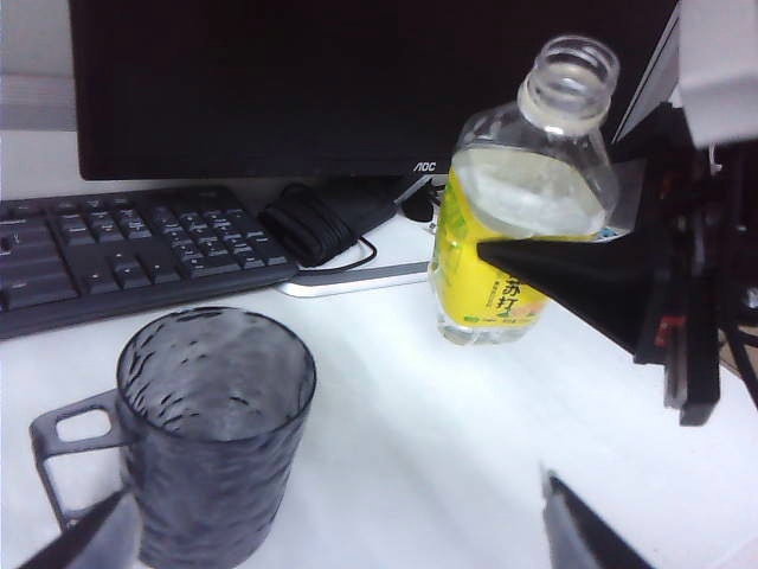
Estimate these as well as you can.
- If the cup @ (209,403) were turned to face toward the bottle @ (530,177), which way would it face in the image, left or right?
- Right.
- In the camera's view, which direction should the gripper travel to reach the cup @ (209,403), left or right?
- Left.
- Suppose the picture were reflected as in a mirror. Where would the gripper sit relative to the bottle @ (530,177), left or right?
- Right.
